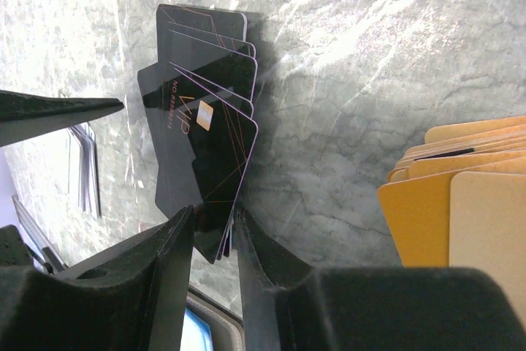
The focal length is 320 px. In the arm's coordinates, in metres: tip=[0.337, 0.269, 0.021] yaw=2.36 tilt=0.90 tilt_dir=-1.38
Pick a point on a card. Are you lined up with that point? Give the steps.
Card: at (415, 199)
Going straight down, the gripper lands at: (217, 212)
Offset right in the picture ≈ 0.080 m
Offset up in the picture ≈ 0.040 m
Picture right, in the arm's axes = (cos(yaw), sin(yaw)) = (cos(2.36), sin(2.36)) = (-0.710, 0.704)
Picture up, in the arm's axes = (-sin(yaw), cos(yaw)) = (-0.704, -0.710)
Move = offset right * picture right + offset up * picture up = 0.080 * (-0.710, 0.704) + 0.040 * (-0.704, -0.710) = (-0.085, 0.028) m
New position = tip + move = (0.337, 0.269) + (-0.085, 0.028) = (0.252, 0.297) m
Distance to move = sqrt((-0.085)^2 + 0.028^2) = 0.089 m
Lined up (within 0.02 m)? 0.089 >= 0.02, so no
